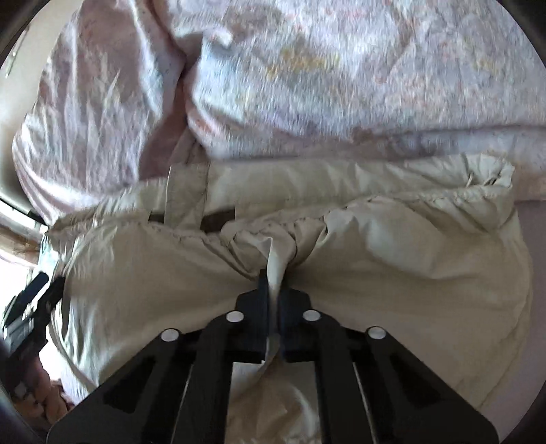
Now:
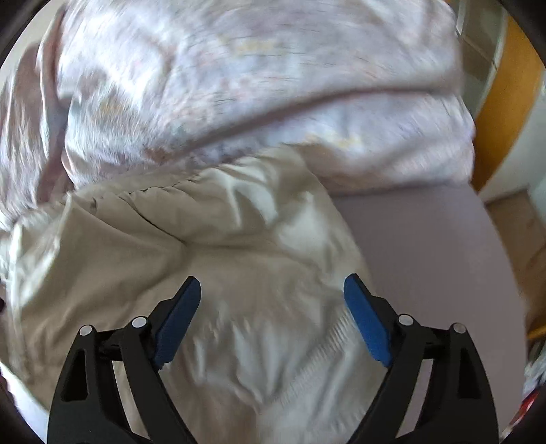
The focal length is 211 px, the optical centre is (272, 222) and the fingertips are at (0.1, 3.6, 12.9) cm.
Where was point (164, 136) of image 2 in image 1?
[390, 120]
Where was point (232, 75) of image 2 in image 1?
[467, 82]
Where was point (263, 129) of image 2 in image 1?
[460, 134]
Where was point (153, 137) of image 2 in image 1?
[376, 117]
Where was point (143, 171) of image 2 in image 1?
[335, 150]
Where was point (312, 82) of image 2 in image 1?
[513, 113]
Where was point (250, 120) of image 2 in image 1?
[464, 128]
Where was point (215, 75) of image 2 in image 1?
[454, 75]
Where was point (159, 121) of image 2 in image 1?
[387, 101]
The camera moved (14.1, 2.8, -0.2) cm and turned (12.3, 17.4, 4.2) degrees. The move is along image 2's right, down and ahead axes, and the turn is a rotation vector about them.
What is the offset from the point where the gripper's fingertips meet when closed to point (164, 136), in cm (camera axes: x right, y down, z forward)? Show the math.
In image 1: (390, 120)
Lens distortion: too large to triangulate
Depth: about 17.3 cm
Right of the camera: about -10.5 cm
Down from the camera: about -8.4 cm
Offset = (right, down, depth) - fingertips = (-10.5, -8.4, 17.3) - (0.1, 3.6, 12.9) = (-10.6, -12.0, 4.4) cm
Between the fingers? no
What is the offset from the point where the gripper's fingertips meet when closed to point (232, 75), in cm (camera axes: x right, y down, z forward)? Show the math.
In image 1: (467, 82)
Lens distortion: too large to triangulate
Depth: about 13.9 cm
Right of the camera: about -3.3 cm
Down from the camera: about -12.1 cm
Offset = (right, down, depth) - fingertips = (-3.3, -12.1, 13.9) - (0.1, 3.6, 12.9) = (-3.4, -15.7, 1.0) cm
Between the fingers? no
